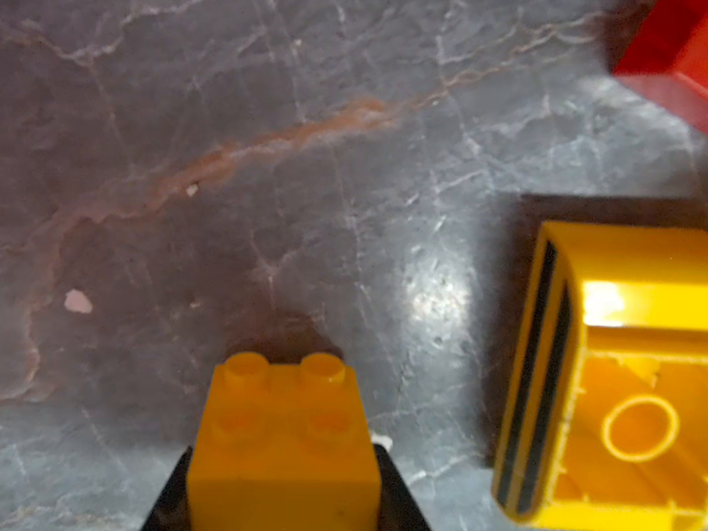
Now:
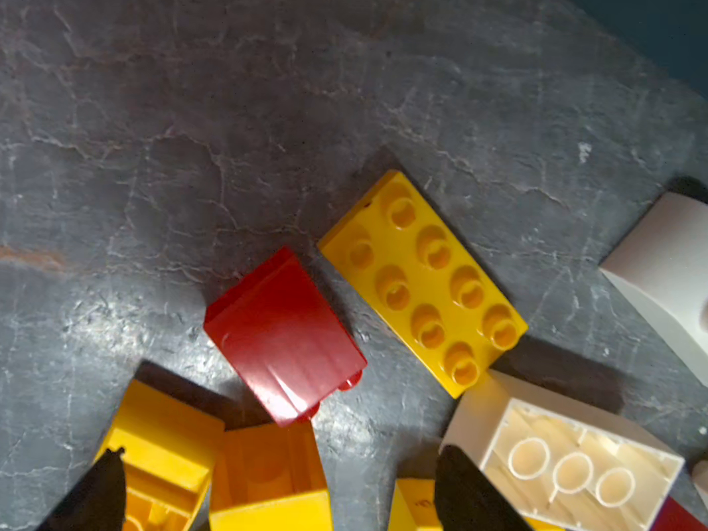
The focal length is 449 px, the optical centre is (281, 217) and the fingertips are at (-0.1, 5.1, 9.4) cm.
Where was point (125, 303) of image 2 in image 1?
[487, 126]
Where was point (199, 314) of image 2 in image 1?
[601, 91]
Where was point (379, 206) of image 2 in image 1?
out of view
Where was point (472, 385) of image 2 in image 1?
out of view
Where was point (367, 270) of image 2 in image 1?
out of view
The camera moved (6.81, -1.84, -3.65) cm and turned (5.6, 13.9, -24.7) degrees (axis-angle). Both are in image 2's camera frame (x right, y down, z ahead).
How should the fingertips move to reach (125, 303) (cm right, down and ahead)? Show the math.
Same point in image 1: (487, 126)
Lens distortion: small
With the camera's turn undone = (487, 126) rotated by (-5.6, -13.9, 24.7) degrees = (376, 239)
Disparity in x = 376 - 125 = 251 px
Pixels from centre = 376 - 281 = 95 px
Depth = (focal length · move right - pixels from centre · move ahead) / disparity = (449 · 6.81 - 95 · (-3.65)) / 251 = (3057.69 - (-346.75)) / 251 = 3404.44 / 251 = 13.6 cm
Right of the camera ≈ -4.7 cm
Down from the camera ≈ 2.4 cm
From the fingertips = (right, down, depth) - fingertips = (-4.7, 2.4, 13.6) - (-0.1, 5.1, 9.4) = (-4.6, -2.7, 4.2) cm
Between the fingers? no
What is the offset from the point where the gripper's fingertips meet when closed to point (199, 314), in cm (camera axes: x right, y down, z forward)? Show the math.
Same point in image 1: (601, 91)
Lens distortion: small
With the camera's turn undone = (601, 91) rotated by (-5.6, -13.9, 24.7) degrees = (470, 252)
Disparity in x = 470 - 199 = 271 px
Pixels from centre = 470 - 281 = 189 px
Depth = (focal length · move right - pixels from centre · move ahead) / disparity = (449 · 6.81 - 189 · (-3.65)) / 271 = (3057.69 - (-689.85)) / 271 = 3747.54 / 271 = 13.8 cm
Right of the camera ≈ -2.5 cm
Down from the camera ≈ 2.8 cm
From the fingertips = (right, down, depth) - fingertips = (-2.5, 2.8, 13.8) - (-0.1, 5.1, 9.4) = (-2.4, -2.3, 4.4) cm
Between the fingers? no
